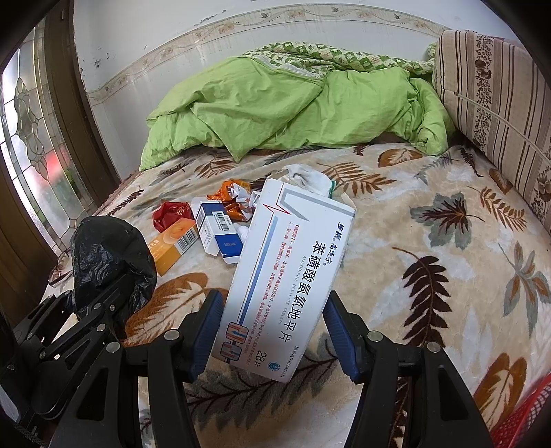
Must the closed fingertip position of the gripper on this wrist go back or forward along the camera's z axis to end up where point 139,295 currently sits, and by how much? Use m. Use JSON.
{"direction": "forward", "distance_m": 0.026}

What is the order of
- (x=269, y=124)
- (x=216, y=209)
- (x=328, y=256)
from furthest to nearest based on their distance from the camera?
(x=269, y=124) → (x=216, y=209) → (x=328, y=256)

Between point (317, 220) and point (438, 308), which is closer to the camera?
point (317, 220)

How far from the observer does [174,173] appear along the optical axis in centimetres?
57.4

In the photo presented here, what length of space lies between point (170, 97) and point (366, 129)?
68.8 centimetres

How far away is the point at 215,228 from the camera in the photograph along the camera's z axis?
10.86 inches

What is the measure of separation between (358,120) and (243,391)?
0.624 m

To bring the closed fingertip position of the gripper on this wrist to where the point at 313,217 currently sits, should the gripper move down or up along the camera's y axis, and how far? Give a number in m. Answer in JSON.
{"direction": "up", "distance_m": 0.046}

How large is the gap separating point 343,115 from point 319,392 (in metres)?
0.618

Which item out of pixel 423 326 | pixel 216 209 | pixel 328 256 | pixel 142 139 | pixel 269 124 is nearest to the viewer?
pixel 328 256

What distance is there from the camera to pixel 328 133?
0.523 m

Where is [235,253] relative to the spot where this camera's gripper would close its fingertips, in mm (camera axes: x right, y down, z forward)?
(-46, -17, 129)

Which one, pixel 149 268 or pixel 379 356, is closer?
pixel 379 356

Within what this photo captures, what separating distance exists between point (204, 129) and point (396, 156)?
1.705 ft

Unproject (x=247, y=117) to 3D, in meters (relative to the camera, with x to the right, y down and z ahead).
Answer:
(-0.066, -0.324, 0.503)

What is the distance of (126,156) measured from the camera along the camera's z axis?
96.0cm

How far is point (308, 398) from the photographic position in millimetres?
134

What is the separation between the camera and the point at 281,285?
0.106m

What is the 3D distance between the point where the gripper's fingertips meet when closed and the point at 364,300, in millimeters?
117

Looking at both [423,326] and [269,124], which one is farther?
[269,124]

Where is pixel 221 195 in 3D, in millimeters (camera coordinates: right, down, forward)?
(-82, -68, 331)

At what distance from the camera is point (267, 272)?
106mm

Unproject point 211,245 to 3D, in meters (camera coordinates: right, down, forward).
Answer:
(-0.081, 0.011, 0.274)

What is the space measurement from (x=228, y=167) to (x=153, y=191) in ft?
0.731

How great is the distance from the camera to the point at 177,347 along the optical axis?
69 millimetres

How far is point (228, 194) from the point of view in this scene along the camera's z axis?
1.070 ft

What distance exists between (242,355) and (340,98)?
0.652 m
